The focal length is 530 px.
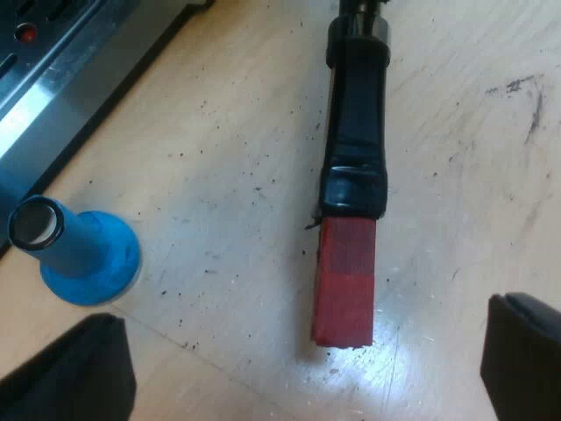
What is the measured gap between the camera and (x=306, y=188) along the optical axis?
301mm

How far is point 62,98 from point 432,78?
20.9 centimetres

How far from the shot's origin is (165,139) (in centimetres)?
31.1

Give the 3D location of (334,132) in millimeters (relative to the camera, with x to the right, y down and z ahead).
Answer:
(18, -36, 209)

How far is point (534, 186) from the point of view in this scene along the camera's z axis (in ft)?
0.990

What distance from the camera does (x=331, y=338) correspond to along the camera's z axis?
0.636 feet

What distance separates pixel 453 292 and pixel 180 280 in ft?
0.478

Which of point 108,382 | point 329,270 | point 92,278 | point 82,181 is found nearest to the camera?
point 108,382

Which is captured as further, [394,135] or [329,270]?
[394,135]

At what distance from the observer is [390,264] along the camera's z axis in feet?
0.945

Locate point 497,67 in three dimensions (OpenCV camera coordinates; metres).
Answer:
(0.127, -0.095, 0.326)

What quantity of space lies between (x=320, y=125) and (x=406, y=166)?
0.181 ft

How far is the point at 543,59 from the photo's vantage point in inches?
12.89

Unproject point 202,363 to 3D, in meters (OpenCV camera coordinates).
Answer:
(-0.044, 0.071, 0.272)

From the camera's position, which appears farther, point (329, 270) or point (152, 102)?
point (152, 102)

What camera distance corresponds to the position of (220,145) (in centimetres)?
31.0

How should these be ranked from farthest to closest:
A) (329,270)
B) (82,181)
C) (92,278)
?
(82,181) → (92,278) → (329,270)

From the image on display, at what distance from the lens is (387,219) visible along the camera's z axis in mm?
296

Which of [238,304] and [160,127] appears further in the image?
[160,127]

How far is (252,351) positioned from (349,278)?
0.320 ft

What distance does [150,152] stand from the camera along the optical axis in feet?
1.013

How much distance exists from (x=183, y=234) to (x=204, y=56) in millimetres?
115

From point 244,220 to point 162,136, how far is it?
0.235 feet
